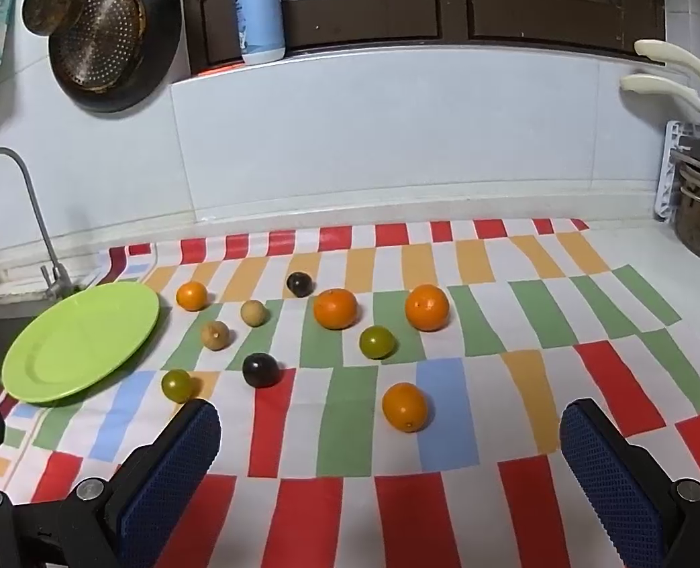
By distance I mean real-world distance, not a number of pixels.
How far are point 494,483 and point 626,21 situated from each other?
0.68m

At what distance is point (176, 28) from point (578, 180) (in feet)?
1.97

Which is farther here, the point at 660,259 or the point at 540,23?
the point at 540,23

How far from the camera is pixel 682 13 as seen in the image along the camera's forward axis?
1.263ft

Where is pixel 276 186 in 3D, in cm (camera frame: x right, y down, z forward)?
(-10.3, -13.3, 55.2)

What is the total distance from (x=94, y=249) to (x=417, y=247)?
509 millimetres

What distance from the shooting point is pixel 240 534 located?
0.22 metres

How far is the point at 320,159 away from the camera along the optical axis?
1.745 ft

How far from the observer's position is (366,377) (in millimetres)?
329

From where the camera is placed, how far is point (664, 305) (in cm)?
33.7

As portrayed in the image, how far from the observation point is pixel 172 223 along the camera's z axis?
1.888ft

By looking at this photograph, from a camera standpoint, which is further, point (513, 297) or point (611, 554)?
point (513, 297)

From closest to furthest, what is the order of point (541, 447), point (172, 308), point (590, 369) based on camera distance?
point (541, 447) < point (590, 369) < point (172, 308)

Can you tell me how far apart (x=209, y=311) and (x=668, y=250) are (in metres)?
0.60

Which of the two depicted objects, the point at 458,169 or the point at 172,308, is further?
the point at 458,169

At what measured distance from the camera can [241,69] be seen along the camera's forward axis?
0.47m

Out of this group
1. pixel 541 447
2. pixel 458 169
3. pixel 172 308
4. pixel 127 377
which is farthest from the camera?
pixel 458 169

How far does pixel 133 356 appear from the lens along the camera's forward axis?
38.1 cm

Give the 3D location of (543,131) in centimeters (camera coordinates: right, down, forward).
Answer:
(26.3, -21.2, 49.9)

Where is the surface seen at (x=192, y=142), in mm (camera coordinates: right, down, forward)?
(-220, -193, 519)

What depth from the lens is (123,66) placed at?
0.42 metres

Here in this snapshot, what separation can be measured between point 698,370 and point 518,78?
16.30 inches
